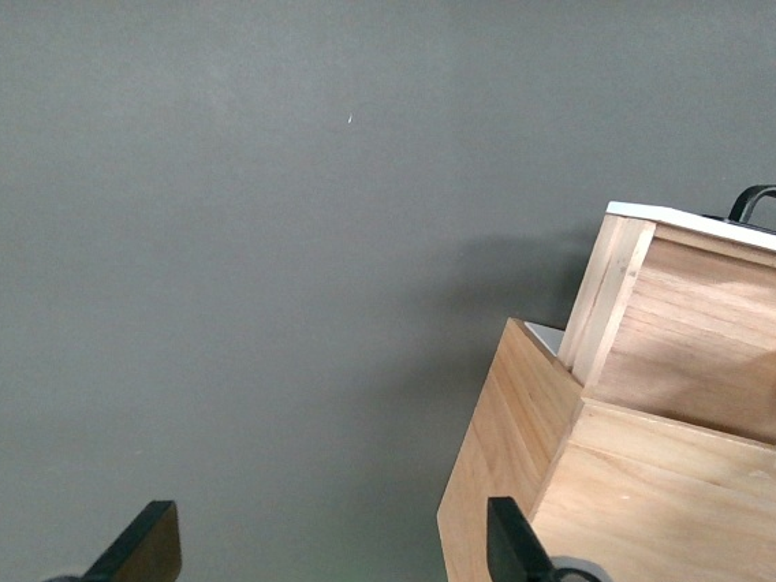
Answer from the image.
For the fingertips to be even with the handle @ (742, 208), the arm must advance 21.2 cm.
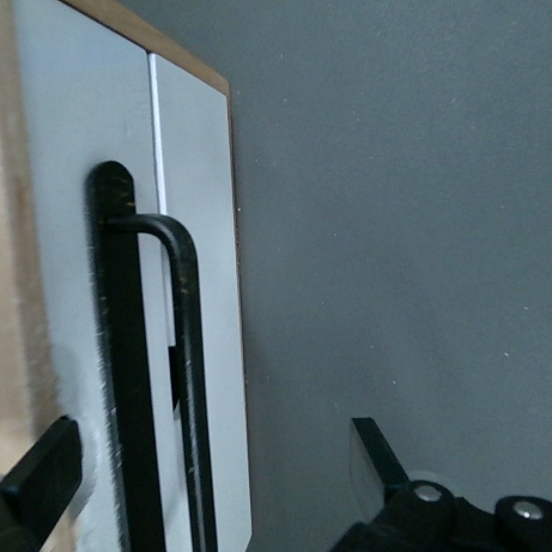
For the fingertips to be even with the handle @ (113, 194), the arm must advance 2.8 cm.
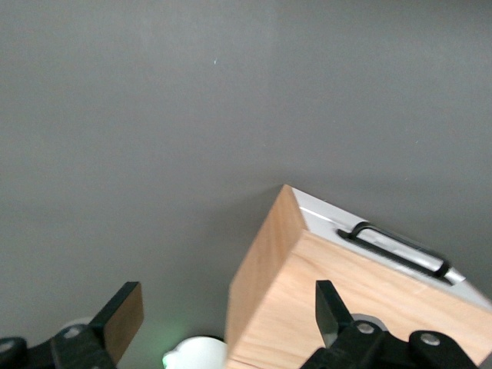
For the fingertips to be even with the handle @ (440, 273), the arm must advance 28.6 cm.
